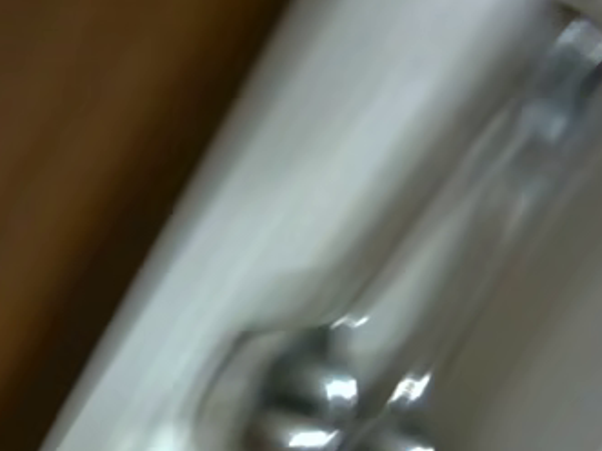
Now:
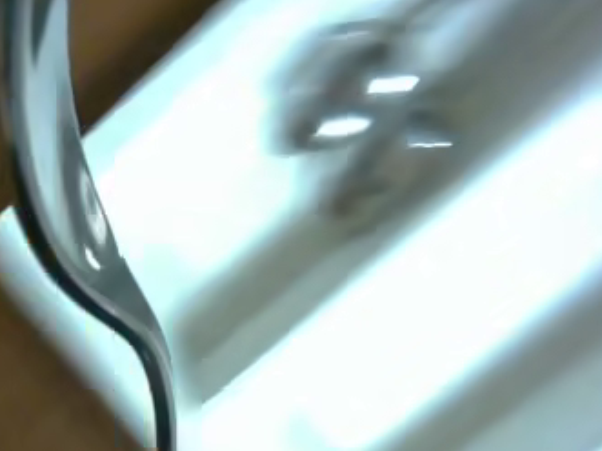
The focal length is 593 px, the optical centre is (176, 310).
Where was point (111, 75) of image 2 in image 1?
[5, 421]
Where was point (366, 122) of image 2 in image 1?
[324, 432]
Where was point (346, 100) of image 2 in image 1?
[290, 408]
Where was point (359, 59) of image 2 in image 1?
[291, 350]
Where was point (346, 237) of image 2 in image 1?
out of view
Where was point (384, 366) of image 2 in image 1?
out of view
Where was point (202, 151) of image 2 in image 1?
out of view
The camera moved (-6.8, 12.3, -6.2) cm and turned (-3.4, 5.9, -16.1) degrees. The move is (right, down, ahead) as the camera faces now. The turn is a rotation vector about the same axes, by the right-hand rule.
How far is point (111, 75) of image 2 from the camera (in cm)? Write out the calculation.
Same point in image 1: (5, 421)
Lens distortion: small
With the camera's turn undone = (5, 421) rotated by (3.4, -5.9, 16.1) degrees = (-81, 327)
Parallax in y = 327 - 75 = 252 px
Pixels from centre = 327 - 310 = 17 px
Depth = (focal length · move down - pixels from centre · move ahead) / parallax = (593 · 12.3 - 17 · (-6.2)) / 252 = (7293.9 - (-105.4)) / 252 = 7399.3 / 252 = 29.4 cm
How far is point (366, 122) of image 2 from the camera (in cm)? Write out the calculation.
Same point in image 1: (324, 432)
Lens distortion: small
With the camera's turn undone = (324, 432) rotated by (3.4, -5.9, 16.1) degrees = (227, 421)
Parallax in y = 421 - 122 = 299 px
Pixels from centre = 421 - 310 = 111 px
Depth = (focal length · move down - pixels from centre · move ahead) / parallax = (593 · 12.3 - 111 · (-6.2)) / 299 = (7293.9 - (-688.2)) / 299 = 7982.1 / 299 = 26.7 cm
